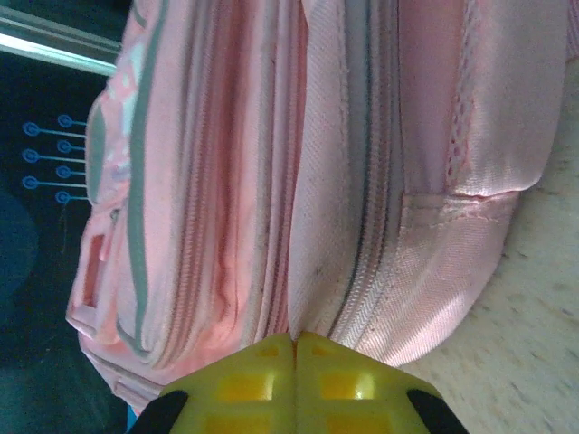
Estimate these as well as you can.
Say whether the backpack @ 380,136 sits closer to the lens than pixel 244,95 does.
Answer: yep
